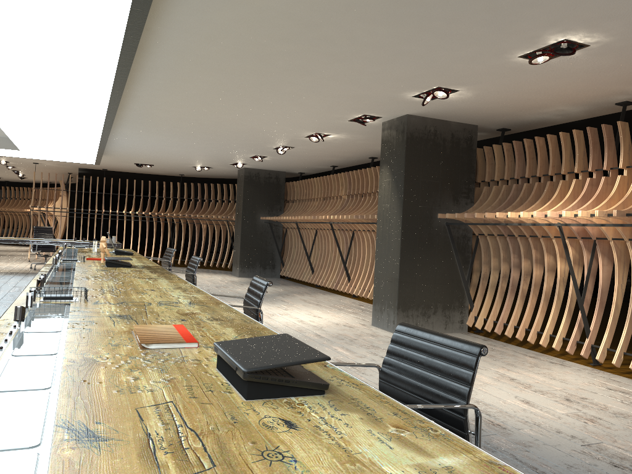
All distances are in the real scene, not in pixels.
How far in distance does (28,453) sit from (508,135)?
28.0ft

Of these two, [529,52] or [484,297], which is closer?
[529,52]

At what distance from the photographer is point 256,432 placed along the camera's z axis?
1248 mm

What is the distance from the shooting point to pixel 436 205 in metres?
7.10

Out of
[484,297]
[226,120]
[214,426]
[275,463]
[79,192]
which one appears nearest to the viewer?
[275,463]

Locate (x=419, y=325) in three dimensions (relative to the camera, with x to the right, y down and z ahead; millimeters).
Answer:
(1325, 1256, 7016)

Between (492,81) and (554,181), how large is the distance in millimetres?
1765

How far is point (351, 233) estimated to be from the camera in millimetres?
10898

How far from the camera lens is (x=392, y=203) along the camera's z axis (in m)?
7.12

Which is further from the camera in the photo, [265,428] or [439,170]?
[439,170]

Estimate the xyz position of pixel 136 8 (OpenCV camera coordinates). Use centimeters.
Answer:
(-111, -135, 337)

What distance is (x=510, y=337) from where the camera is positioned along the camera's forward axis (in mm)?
6646

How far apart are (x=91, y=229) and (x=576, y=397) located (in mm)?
30272

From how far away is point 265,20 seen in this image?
4088 millimetres

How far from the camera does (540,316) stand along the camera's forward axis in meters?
6.35

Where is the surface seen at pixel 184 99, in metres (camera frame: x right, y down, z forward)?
(-1.62, -1.58, 6.74)

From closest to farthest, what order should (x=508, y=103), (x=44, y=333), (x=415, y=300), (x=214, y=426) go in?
(x=214, y=426)
(x=44, y=333)
(x=508, y=103)
(x=415, y=300)

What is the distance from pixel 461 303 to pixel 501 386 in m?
2.70

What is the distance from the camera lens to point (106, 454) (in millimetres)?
1085

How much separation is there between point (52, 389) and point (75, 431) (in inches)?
13.4

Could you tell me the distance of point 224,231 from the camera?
16.1m

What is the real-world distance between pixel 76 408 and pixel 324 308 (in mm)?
7582

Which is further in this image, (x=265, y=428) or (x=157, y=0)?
(x=157, y=0)
